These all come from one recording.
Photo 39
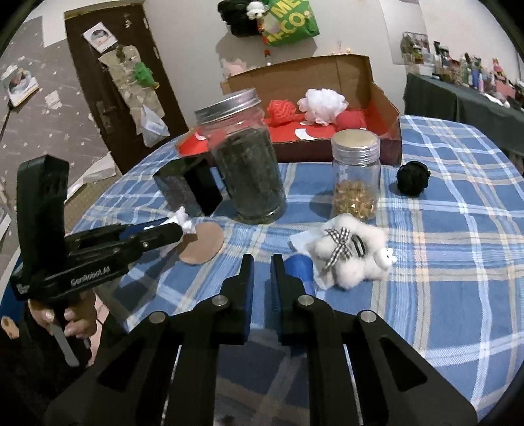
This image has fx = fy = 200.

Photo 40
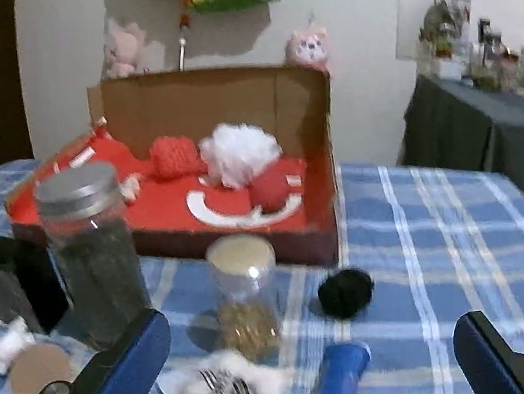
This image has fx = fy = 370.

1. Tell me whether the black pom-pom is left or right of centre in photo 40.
right
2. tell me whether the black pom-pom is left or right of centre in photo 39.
right
